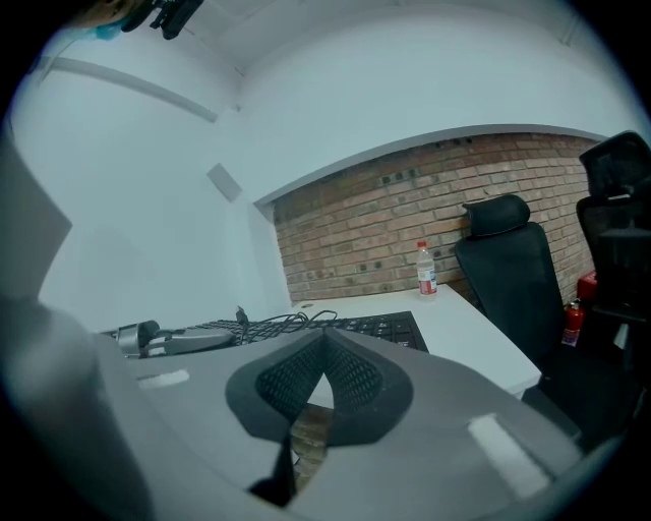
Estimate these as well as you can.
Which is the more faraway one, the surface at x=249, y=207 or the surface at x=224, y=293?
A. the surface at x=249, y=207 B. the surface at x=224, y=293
A
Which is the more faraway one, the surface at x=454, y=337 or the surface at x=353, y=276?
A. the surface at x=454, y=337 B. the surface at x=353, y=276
B
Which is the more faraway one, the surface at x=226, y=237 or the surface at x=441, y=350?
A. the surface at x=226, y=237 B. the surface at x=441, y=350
A
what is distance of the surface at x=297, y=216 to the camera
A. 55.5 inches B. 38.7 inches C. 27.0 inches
B
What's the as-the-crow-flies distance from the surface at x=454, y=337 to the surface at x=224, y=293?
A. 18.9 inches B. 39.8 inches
B
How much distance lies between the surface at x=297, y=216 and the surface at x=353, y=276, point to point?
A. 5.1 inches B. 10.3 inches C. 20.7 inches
C
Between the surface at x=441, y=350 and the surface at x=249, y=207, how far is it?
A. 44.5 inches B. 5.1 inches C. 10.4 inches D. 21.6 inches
A
